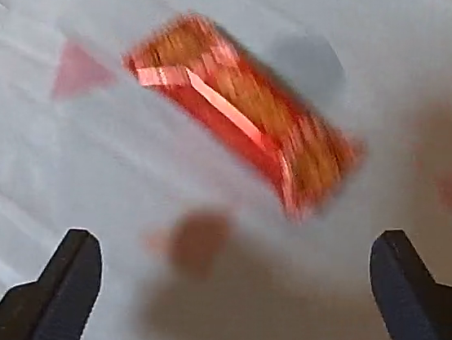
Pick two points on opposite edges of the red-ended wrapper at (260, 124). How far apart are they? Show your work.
Real size ≈ 8.5 cm
Edges: (156, 33), (334, 190)
Size in the image = sqrt((334 - 156)^2 + (190 - 33)^2) = 237 px
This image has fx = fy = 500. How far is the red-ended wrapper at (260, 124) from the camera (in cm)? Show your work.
Distance from the camera = focal length * real size / size in the image = 500 * 8.5 / 237 = 17.9 cm
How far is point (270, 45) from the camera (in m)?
0.193
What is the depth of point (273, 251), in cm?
15.7
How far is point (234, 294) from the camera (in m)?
0.149
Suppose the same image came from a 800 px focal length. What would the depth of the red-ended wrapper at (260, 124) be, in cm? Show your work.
Distance from the camera = focal length * real size / size in the image = 800 * 8.5 / 237 = 28.7 cm
